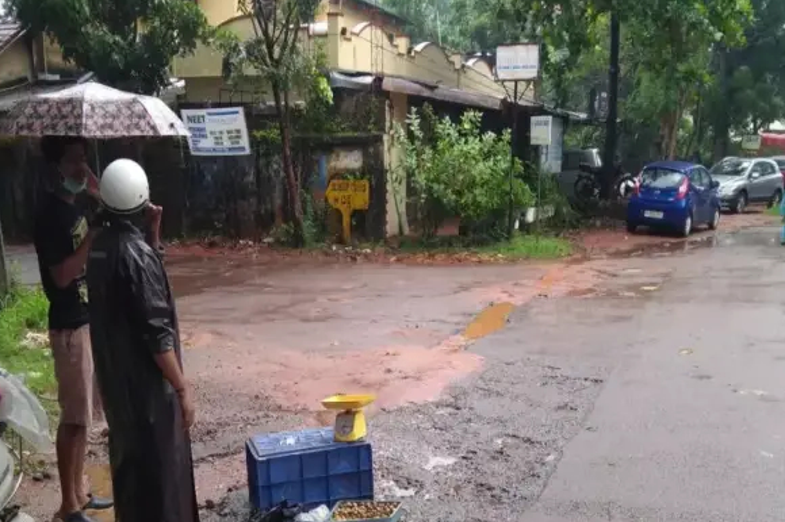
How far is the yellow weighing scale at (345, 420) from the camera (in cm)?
464.8
